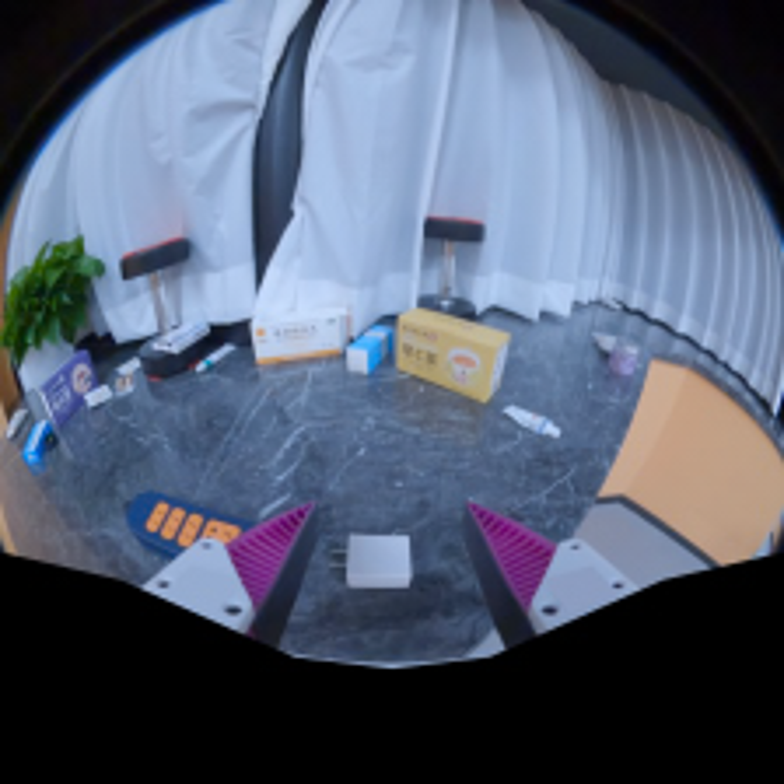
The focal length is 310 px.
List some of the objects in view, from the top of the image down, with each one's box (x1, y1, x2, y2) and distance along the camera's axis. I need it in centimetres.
1. black stand: [416, 217, 483, 322]; 57.9 cm
2. black stand: [119, 238, 210, 378]; 37.5 cm
3. yellow box: [396, 308, 511, 402]; 45.4 cm
4. white and orange box: [252, 308, 350, 364]; 55.9 cm
5. blue and white box: [346, 332, 385, 374]; 51.2 cm
6. small purple jar: [609, 340, 637, 374]; 57.3 cm
7. white tube: [504, 406, 560, 438]; 42.8 cm
8. blue tray with orange buttons: [126, 494, 256, 556]; 20.8 cm
9. white power adapter: [346, 536, 413, 588]; 21.7 cm

